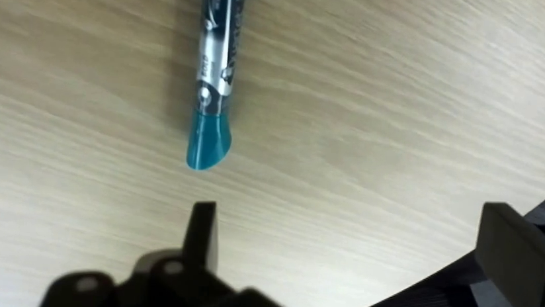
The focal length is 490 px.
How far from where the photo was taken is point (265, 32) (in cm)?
20.3

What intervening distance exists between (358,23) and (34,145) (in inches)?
6.49

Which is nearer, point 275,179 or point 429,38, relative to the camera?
point 429,38

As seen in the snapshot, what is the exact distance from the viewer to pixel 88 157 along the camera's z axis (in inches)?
9.74

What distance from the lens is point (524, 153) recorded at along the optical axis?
0.280 meters

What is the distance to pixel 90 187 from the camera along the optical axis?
264 mm

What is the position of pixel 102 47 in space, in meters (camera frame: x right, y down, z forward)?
(-0.071, -0.044, 0.200)

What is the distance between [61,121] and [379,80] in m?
0.151

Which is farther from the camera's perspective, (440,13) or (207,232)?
(440,13)

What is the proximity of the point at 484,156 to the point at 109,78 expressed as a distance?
205 mm

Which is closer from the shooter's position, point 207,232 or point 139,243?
point 207,232

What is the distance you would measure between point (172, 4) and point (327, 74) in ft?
0.247

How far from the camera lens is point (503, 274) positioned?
145 millimetres

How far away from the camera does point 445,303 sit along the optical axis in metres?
0.932

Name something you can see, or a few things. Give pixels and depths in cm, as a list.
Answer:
- marker (219, 24): 18.3 cm

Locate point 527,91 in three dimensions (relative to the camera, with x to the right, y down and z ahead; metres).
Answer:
(0.125, -0.030, 0.244)

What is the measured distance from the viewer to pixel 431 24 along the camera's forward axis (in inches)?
8.22

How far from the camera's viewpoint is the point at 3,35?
19.1 centimetres
